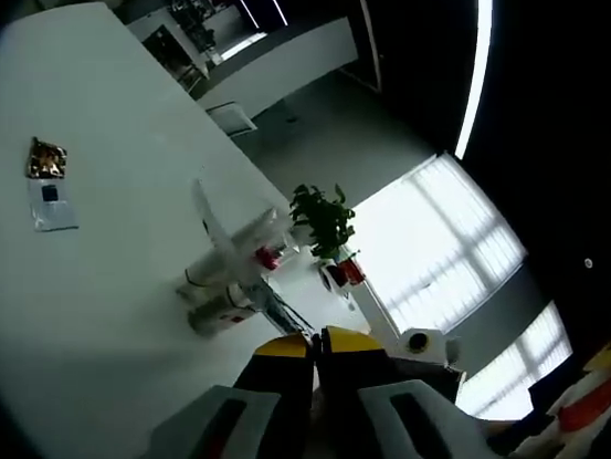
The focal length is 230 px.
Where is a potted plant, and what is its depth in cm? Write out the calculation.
Position in the image: (314, 214)
Opposite edges: (322, 191), (322, 258)
Apparent span = 258 - 191 = 67 px
Real span ≈ 32.8 cm
Distance from the camera = focal length * real span / apparent span = 230 * 32.8 / 67 = 112.6 cm
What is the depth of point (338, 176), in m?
2.910
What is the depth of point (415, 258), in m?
2.378
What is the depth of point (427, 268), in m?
2.303
